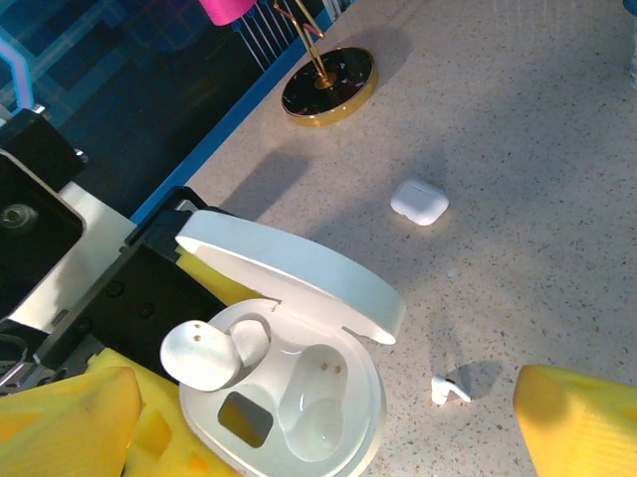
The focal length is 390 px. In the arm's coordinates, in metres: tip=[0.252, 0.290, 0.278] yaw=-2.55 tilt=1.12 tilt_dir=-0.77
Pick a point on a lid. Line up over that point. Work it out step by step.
Lid: pixel (289, 268)
Where the gripper would land: (463, 474)
Offset right in the image ~ 0.001 m
Offset up in the image ~ 0.021 m
Image right, in the arm's axes = (cos(yaw), sin(yaw)) = (cos(-2.55), sin(-2.55)) = (-0.830, -0.558)
Image up, in the arm's axes = (-sin(yaw), cos(yaw)) = (0.558, -0.830)
Move = offset right * image right + offset up * image up = 0.001 * (-0.830, -0.558) + 0.021 * (0.558, -0.830) = (0.011, -0.018) m
Target = tip + move = (0.252, 0.290) + (0.011, -0.018) = (0.263, 0.272) m
Distance to move = sqrt(0.011**2 + (-0.018)**2) = 0.021 m
Lined up already (within 0.02 m)? 0.021 >= 0.02, so no
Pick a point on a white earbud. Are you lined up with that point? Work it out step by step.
White earbud: pixel (443, 387)
Where the gripper would land: (463, 474)
Offset right in the image ~ -0.001 m
Offset up in the image ~ 0.061 m
Image right, in the arm's axes = (cos(yaw), sin(yaw)) = (cos(-2.55), sin(-2.55)) = (-0.830, -0.558)
Image up, in the arm's axes = (-sin(yaw), cos(yaw)) = (0.558, -0.830)
Move = offset right * image right + offset up * image up = -0.001 * (-0.830, -0.558) + 0.061 * (0.558, -0.830) = (0.035, -0.050) m
Target = tip + move = (0.252, 0.290) + (0.035, -0.050) = (0.287, 0.240) m
Distance to move = sqrt(0.035**2 + (-0.050)**2) = 0.061 m
Lined up (within 0.02 m)? 0.061 >= 0.02, so no
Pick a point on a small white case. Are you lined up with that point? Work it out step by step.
Small white case: pixel (419, 201)
Where the gripper would land: (463, 474)
Offset right in the image ~ 0.010 m (measured parallel to the ground, though from here the point appears left of the landing spot)
Offset up in the image ~ 0.248 m
Image right, in the arm's axes = (cos(yaw), sin(yaw)) = (cos(-2.55), sin(-2.55)) = (-0.830, -0.558)
Image up, in the arm's axes = (-sin(yaw), cos(yaw)) = (0.558, -0.830)
Move = offset right * image right + offset up * image up = 0.010 * (-0.830, -0.558) + 0.248 * (0.558, -0.830) = (0.130, -0.211) m
Target = tip + move = (0.252, 0.290) + (0.130, -0.211) = (0.382, 0.079) m
Distance to move = sqrt(0.130**2 + (-0.211)**2) = 0.248 m
Lined up (within 0.02 m)? 0.248 >= 0.02, so no
